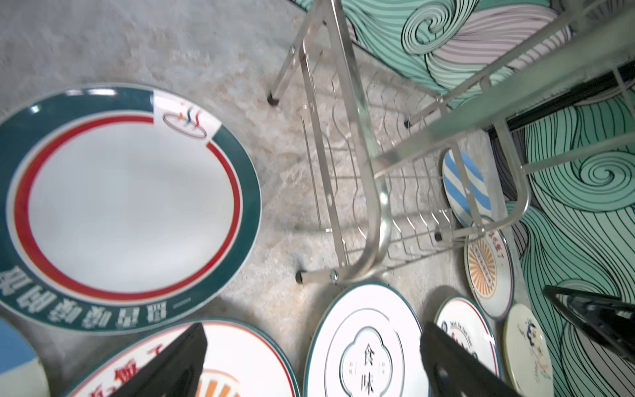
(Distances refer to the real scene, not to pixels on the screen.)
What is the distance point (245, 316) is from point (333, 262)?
0.408 ft

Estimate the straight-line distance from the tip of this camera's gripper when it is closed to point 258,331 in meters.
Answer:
0.14

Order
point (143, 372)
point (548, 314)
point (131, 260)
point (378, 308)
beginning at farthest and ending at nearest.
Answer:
point (548, 314)
point (378, 308)
point (131, 260)
point (143, 372)

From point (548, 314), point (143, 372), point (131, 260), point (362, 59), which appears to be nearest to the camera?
point (143, 372)

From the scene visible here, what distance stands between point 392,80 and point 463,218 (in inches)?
12.87

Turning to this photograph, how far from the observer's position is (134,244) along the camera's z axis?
0.19 metres

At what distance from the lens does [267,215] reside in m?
0.27

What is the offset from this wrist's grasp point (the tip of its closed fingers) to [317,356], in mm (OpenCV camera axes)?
(5, 113, 162)

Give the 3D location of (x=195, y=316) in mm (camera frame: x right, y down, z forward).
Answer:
(-110, 99, 208)

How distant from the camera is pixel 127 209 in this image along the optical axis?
19.6cm

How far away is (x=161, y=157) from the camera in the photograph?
0.22 meters

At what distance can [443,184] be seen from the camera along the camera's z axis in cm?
49.6

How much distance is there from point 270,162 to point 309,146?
2.77 inches

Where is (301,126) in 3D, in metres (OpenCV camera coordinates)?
(-0.018, -0.106, 0.330)

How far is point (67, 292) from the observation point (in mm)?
160

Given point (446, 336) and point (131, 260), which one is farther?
point (131, 260)

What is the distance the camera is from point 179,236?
211 mm

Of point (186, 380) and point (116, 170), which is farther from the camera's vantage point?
point (116, 170)

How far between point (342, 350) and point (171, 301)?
0.659 ft

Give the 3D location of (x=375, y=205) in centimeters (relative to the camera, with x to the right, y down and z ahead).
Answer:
(4.2, 0.1, 15.3)

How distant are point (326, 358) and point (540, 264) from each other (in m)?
0.73

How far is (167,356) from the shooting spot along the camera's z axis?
7.3 cm

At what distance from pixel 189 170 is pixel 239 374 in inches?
7.67

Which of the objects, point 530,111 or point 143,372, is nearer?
point 143,372

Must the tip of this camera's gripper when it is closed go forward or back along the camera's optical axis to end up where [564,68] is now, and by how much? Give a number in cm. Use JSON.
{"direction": "back", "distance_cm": 1.7}

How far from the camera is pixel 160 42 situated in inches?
9.99

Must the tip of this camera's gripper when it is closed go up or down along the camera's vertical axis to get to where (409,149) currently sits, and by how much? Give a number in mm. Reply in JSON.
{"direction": "up", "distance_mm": 80}
